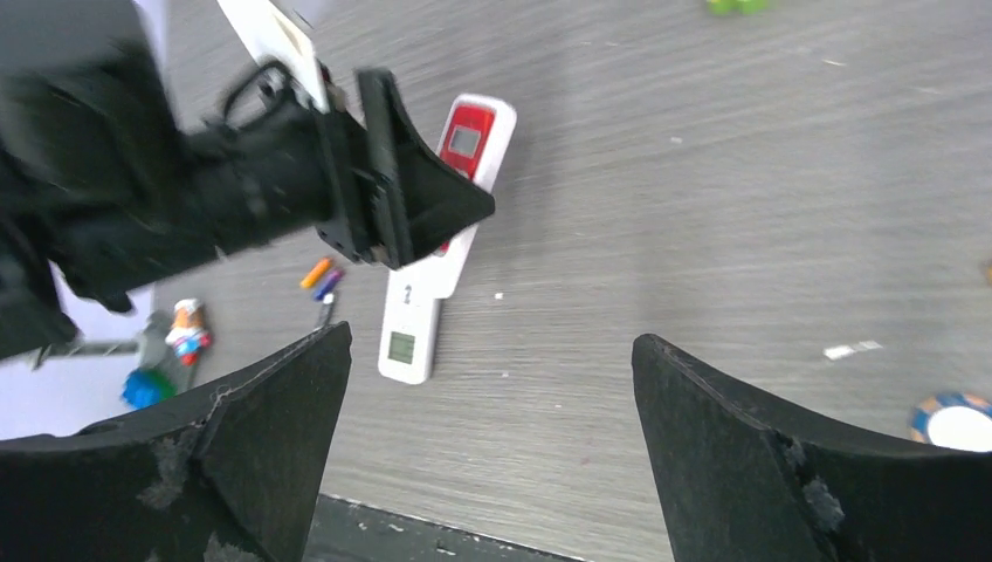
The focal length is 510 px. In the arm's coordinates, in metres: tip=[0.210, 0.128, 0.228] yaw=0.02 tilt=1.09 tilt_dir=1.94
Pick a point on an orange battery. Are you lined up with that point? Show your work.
Orange battery: pixel (325, 262)
Going straight down, the gripper lands at: (680, 337)
Error right in the picture ≈ -0.340 m
Error up in the picture ≈ 0.074 m
Picture right, in the arm's axes = (cos(yaw), sin(yaw)) = (cos(0.02), sin(0.02)) = (1.000, 0.020)
Picture up, in the arm's axes = (-sin(yaw), cos(yaw)) = (-0.020, 1.000)
Move = error right × picture right + error up × picture up = -0.340 × (1.000, 0.020) + 0.074 × (-0.020, 1.000) = (-0.341, 0.067) m
New position = tip + move = (0.210, 0.128) + (-0.341, 0.067) = (-0.131, 0.195) m
Length of the move = √((-0.341)² + 0.067²) = 0.348 m
Lined up (within 0.02 m)? 0.348 ≥ 0.02, so no
